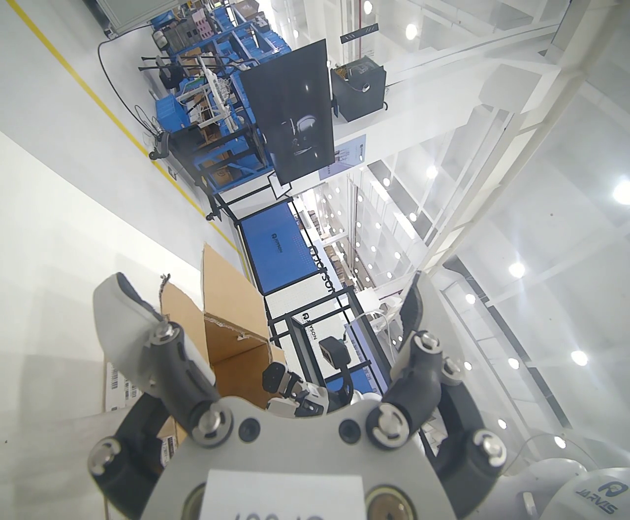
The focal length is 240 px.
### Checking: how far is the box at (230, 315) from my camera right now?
41.4 cm

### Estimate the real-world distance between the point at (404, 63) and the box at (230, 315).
520.3 cm

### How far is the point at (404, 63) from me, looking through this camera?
378.6 cm

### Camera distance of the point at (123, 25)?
205.8 cm

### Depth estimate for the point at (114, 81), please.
200.9 cm

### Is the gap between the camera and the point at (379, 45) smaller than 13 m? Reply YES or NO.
YES

